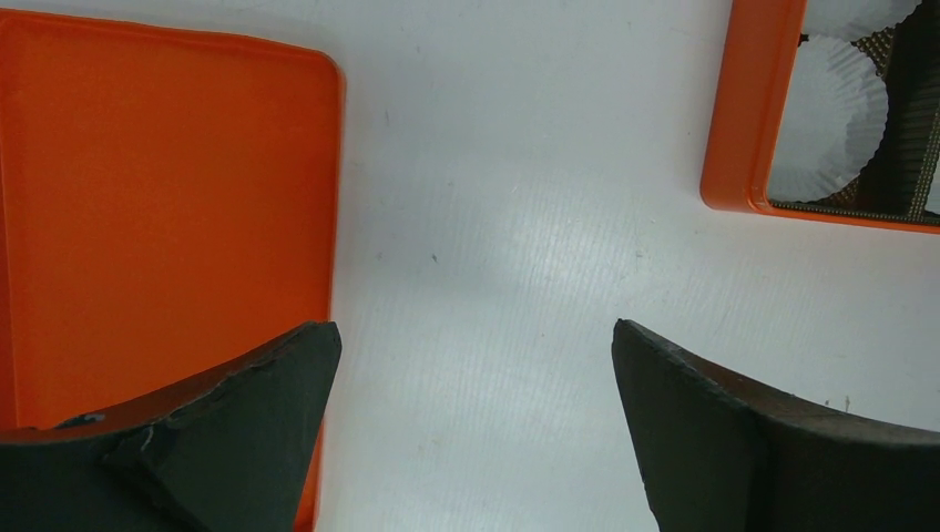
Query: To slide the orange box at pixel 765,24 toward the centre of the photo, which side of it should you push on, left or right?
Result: Right
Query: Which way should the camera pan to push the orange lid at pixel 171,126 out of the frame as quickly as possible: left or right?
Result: Right
